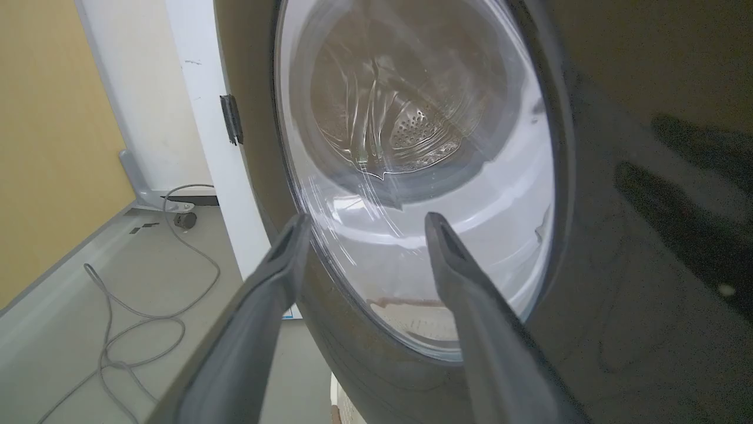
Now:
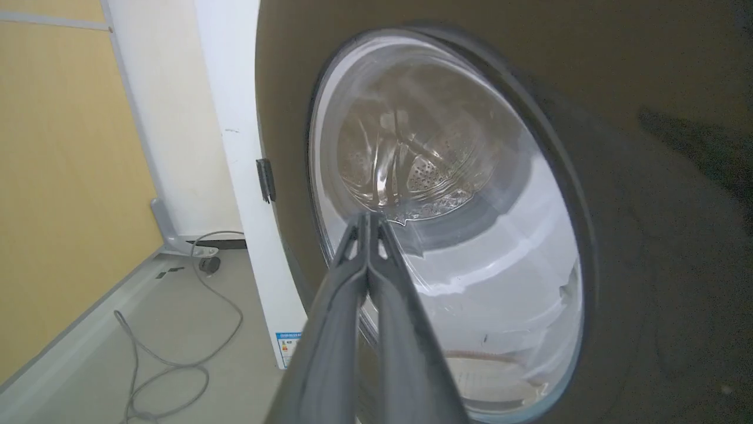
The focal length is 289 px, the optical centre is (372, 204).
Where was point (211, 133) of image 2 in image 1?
[180, 79]
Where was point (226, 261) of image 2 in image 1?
[202, 217]
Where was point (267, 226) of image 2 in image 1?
[236, 173]
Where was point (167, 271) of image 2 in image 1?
[141, 226]
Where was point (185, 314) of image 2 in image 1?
[159, 268]
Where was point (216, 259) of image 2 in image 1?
[192, 215]
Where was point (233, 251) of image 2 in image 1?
[209, 208]
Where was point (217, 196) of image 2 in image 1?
[190, 149]
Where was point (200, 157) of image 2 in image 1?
[170, 105]
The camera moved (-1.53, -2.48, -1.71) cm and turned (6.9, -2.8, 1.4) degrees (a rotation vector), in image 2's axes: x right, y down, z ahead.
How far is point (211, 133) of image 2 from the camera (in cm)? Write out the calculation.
In image 1: (180, 79)
Lens distortion: small
Corrected for the turn = (180, 79) rotated by (-6.9, 2.8, -1.4) degrees = (205, 126)
Shift in y = 126 − 133 = -7 px, too small to triangulate
Depth ≈ 90.4 cm
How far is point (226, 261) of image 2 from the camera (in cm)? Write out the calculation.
In image 1: (202, 217)
Lens distortion: small
Corrected for the turn = (202, 217) rotated by (-6.9, 2.8, -1.4) degrees = (219, 255)
Shift in x = 219 − 226 = -7 px, too small to triangulate
Depth ≈ 104.1 cm
